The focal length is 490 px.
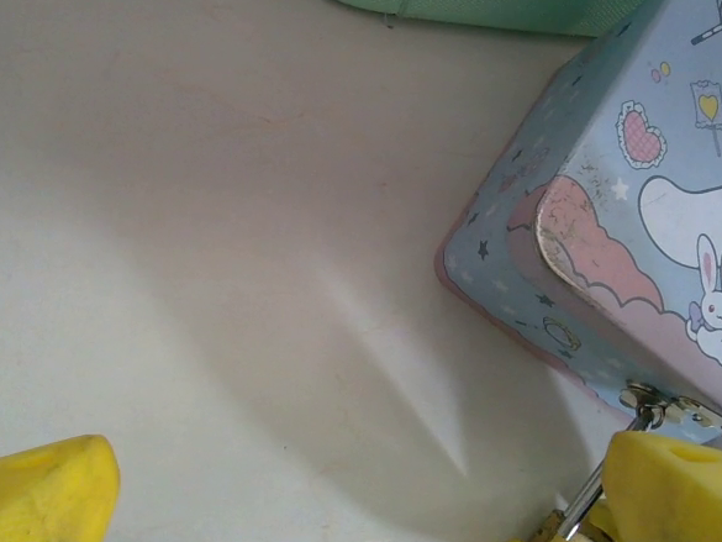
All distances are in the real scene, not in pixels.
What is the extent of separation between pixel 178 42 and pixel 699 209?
18.8cm

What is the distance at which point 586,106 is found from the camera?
147mm

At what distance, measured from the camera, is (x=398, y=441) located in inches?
7.46

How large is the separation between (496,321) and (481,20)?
12.7 cm

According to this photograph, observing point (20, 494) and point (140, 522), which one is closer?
point (20, 494)

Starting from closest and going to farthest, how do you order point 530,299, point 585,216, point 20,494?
point 20,494
point 585,216
point 530,299

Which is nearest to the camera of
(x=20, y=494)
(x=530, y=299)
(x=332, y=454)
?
(x=20, y=494)

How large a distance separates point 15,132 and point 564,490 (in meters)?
0.255

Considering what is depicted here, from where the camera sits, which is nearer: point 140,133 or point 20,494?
point 20,494

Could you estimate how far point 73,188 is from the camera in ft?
0.560

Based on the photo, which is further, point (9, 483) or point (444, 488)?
point (444, 488)

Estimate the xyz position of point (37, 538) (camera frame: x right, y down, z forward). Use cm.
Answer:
(-4.9, 4.0, 7.1)

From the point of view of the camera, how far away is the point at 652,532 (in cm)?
8.0

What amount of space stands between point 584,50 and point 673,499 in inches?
7.29

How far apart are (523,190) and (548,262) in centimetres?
2.8

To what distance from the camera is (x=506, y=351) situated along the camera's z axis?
0.671 ft

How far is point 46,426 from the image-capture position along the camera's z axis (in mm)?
161

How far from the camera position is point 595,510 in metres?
0.180

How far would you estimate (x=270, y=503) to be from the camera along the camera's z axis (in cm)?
17.6

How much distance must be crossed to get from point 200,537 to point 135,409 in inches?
2.02

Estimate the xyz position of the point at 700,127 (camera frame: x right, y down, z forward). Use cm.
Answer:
(10.1, -4.3, 14.5)

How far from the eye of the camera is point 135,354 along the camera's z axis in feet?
0.557

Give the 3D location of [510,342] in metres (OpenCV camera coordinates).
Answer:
(0.063, 0.030, 0.206)
